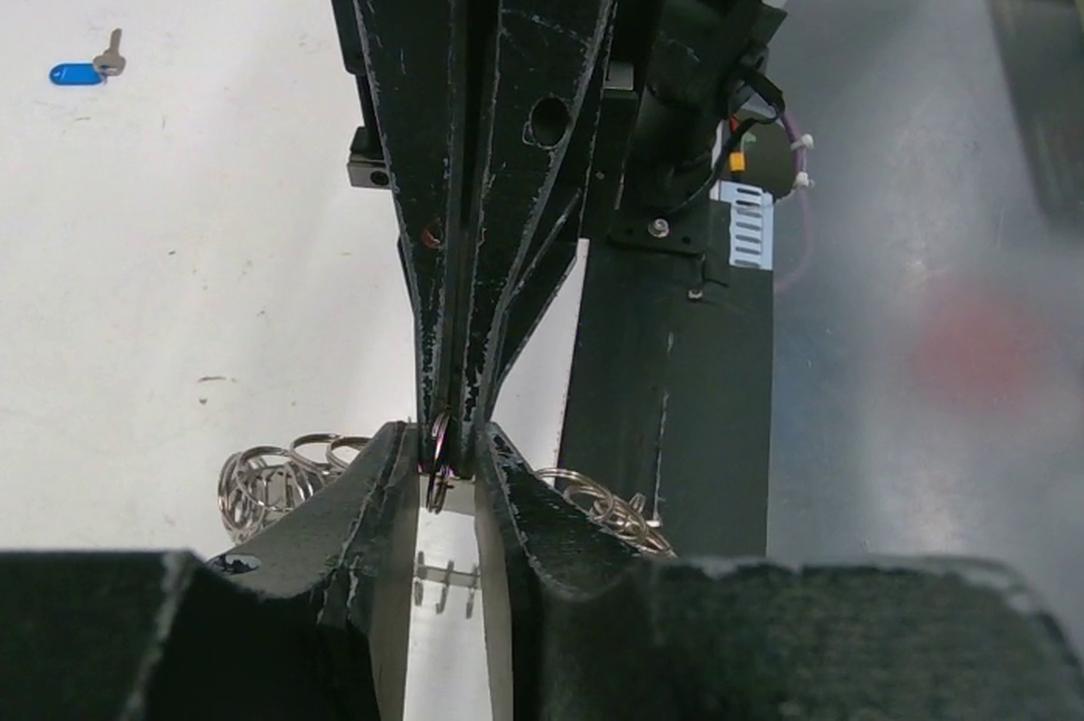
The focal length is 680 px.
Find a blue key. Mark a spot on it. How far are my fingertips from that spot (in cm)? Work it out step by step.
Where the fingertips would meet: at (445, 437), depth ≈ 14.9 cm
Blue key: at (70, 75), depth ≈ 55.5 cm
Forward = object depth − fingertip depth = 55.5 − 14.9 = 40.6 cm
Right of the fingertips ≈ -31.5 cm
Down from the fingertips ≈ -25.0 cm
Total distance = √(forward² + right² + down²) = √(40.6² + (-31.5)² + (-25.0)²) = 57.1 cm
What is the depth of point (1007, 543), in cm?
39.6
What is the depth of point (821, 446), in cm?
42.1
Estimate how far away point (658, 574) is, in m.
0.033
